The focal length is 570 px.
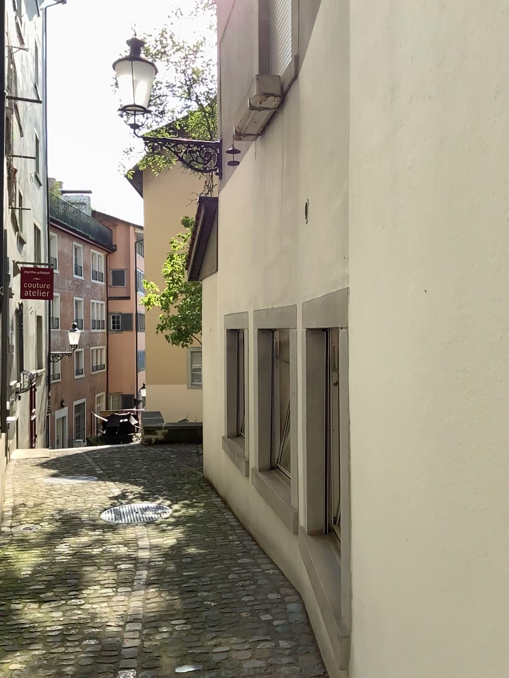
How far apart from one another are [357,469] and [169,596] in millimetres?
2102

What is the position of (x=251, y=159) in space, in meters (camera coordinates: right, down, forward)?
(-0.03, -1.50, 4.76)

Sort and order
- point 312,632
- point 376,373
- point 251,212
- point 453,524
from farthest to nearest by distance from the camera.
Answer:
point 251,212 → point 312,632 → point 376,373 → point 453,524

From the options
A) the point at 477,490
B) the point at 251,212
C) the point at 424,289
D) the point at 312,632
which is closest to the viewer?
the point at 477,490

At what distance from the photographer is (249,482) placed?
4.81 m

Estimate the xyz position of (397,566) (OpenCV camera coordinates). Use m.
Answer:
(0.38, 0.62, 1.52)

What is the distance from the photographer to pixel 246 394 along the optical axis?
4.93 meters

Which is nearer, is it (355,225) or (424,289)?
(424,289)

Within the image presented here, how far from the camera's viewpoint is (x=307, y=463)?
3.31 metres

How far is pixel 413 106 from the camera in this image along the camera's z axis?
1379 mm

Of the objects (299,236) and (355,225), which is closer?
(355,225)

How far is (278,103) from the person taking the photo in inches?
150

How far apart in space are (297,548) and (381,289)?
2075mm

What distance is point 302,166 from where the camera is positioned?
127 inches

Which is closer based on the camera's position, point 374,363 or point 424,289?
point 424,289

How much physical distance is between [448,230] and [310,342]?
7.00 ft

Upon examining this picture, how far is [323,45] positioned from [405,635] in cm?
245

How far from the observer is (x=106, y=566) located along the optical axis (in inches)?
159

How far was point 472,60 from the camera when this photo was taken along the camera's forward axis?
1.05 metres

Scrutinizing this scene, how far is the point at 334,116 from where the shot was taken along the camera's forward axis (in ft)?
7.76

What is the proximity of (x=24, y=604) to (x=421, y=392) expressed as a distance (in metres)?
3.10

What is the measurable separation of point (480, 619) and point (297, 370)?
2.35m

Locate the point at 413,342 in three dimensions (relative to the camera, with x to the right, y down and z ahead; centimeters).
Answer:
(39, 1, 140)
